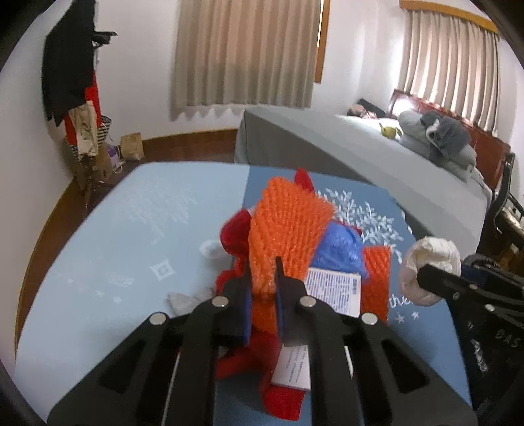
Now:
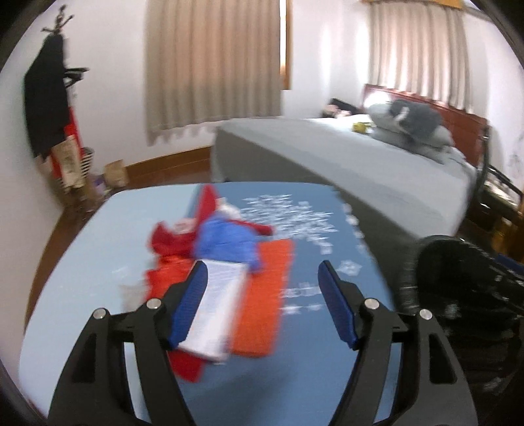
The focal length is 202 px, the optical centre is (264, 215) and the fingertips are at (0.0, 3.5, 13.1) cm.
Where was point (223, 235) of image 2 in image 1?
[331, 239]
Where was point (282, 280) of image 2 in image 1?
[385, 290]
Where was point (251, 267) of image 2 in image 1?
[361, 278]
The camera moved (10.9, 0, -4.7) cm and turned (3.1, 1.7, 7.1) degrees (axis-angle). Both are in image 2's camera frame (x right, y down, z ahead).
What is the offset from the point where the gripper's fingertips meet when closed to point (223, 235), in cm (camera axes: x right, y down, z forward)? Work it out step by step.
Same point in image 1: (331, 239)
Lens distortion: small
With the camera's turn undone = (331, 239) rotated by (-3.1, -1.7, -7.1) degrees = (328, 242)
Disparity in x = 328 - 223 = 105 px
Pixels from centre = 328 - 264 = 64 px
Depth = (focal length · move right - pixels from centre · move ahead) / disparity = (202 · 10.9 - 64 · (-4.7)) / 105 = (2201.8 - (-300.8)) / 105 = 2502.6 / 105 = 23.8 cm
Right of the camera ≈ -4.9 cm
Down from the camera ≈ 2.5 cm
Offset = (right, down, depth) - fingertips = (-4.9, 2.5, 23.8) - (0.0, 3.5, 13.1) = (-4.9, -1.0, 10.7) cm
Would closing now pinch that exact spot? no
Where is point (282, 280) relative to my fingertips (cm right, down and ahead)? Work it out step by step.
Same point in image 1: (385, 290)
Lens distortion: too large to triangulate
Depth by eye ≈ 21.7 cm
Right of the camera ≈ 2.0 cm
Down from the camera ≈ 7.2 cm
Offset = (right, down, depth) - fingertips = (2.0, 7.2, 21.7) - (0.0, 3.5, 13.1) = (2.0, 3.7, 8.6) cm
Would closing now pinch that exact spot? no
